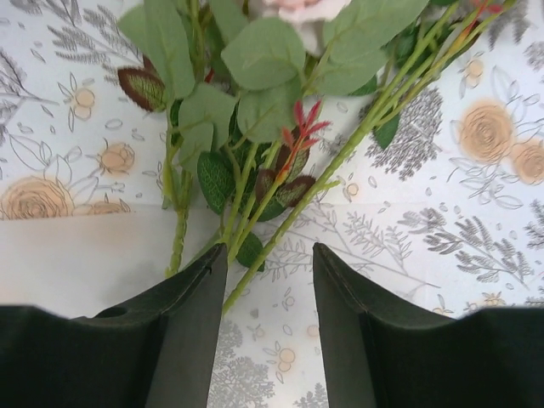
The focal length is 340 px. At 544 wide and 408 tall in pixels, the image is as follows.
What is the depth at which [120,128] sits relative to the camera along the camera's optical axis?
0.195m

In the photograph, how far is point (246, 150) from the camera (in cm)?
17.9

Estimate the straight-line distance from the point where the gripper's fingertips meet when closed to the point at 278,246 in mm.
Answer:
64

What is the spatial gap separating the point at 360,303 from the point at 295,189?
12.6 cm

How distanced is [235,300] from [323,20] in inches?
6.34

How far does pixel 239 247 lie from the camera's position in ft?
0.663

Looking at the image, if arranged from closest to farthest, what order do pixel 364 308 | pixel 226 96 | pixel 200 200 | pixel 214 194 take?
pixel 364 308, pixel 226 96, pixel 214 194, pixel 200 200

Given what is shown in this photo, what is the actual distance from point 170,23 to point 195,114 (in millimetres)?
41

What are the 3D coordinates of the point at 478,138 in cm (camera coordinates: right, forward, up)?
(13.8, 22.2, 4.7)

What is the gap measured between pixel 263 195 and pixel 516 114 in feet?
0.602

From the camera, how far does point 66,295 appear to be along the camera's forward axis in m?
0.200

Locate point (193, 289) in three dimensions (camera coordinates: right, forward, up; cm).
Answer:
(-2.2, 9.1, -2.2)

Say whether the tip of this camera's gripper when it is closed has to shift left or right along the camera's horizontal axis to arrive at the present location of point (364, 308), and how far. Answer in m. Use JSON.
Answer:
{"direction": "right", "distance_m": 0.023}

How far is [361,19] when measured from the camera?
5.85 inches

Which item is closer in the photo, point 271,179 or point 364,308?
point 364,308

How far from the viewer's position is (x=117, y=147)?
0.644ft

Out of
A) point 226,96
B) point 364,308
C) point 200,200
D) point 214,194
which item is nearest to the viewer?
point 364,308

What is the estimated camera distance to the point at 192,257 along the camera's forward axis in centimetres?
20.7

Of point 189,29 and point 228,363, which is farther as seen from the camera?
point 228,363

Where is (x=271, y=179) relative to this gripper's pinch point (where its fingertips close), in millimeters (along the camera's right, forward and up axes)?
(1, 33, 34)

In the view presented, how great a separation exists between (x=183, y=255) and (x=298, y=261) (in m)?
0.073

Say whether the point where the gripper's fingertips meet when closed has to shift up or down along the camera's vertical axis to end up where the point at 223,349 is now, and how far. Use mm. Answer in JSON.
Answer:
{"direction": "down", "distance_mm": 73}

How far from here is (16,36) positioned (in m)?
0.185

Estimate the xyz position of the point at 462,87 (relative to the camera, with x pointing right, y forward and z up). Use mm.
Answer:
(125, 218, 79)

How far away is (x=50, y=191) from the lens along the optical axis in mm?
194

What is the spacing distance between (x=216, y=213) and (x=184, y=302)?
0.411ft

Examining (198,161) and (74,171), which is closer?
(198,161)
